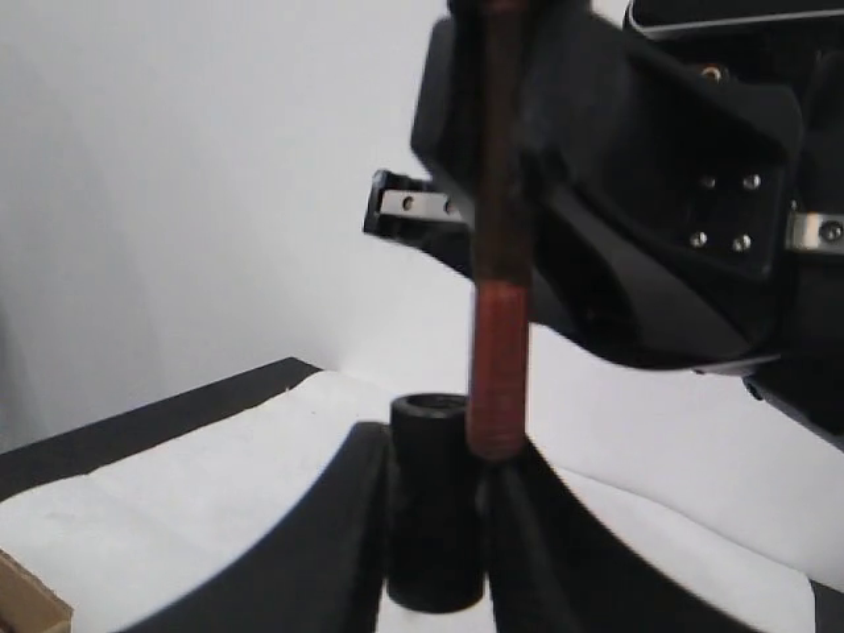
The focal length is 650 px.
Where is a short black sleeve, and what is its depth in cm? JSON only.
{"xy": [434, 512], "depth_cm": 10.3}
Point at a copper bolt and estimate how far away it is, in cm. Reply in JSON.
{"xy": [500, 264], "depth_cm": 9.3}
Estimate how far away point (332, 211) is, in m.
0.81
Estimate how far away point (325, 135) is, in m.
0.79
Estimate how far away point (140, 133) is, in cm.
92.9
